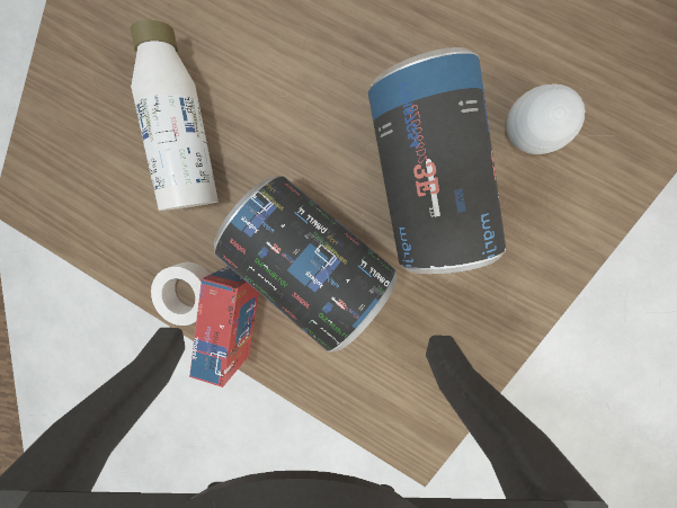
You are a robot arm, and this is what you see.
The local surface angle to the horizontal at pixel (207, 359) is 0 degrees.
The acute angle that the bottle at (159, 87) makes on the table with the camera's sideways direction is 81 degrees.
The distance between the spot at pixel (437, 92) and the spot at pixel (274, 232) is 12 centimeters.
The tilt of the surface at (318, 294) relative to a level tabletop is 2 degrees.
